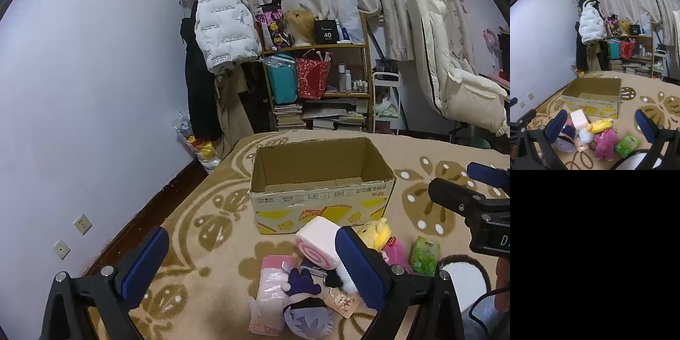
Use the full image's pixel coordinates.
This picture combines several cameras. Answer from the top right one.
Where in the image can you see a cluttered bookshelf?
(633, 52)

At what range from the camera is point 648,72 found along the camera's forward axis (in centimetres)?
106.1

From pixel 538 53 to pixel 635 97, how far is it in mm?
1295

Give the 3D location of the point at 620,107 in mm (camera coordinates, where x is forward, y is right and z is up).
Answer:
(358, 118, -105)

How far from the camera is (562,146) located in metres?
0.20

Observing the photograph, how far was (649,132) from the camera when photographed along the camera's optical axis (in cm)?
5.6

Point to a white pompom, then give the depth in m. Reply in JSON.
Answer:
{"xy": [585, 136], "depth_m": 0.231}

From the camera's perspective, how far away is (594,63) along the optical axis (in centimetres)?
133.4

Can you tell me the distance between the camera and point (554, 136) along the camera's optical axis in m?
0.07

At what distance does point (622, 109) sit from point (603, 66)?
3.686ft

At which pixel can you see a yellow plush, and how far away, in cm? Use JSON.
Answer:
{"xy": [600, 125], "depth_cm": 22.8}

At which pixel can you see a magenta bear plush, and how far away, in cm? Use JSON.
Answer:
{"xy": [605, 142], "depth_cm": 20.0}

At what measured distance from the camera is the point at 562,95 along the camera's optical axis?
331mm

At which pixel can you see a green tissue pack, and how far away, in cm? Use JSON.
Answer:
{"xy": [626, 145], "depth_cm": 18.6}

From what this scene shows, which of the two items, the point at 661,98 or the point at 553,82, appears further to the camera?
the point at 553,82

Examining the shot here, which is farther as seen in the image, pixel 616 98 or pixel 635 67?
pixel 635 67

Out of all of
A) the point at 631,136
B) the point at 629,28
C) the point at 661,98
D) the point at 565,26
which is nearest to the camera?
the point at 631,136

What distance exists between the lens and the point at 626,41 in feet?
3.10

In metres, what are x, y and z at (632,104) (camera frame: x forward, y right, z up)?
(0.353, 0.179, -0.092)

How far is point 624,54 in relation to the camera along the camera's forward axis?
3.440 ft

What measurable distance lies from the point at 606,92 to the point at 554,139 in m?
0.38

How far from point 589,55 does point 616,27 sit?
641 millimetres

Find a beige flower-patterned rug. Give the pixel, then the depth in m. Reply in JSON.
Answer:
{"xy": [646, 91], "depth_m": 0.397}
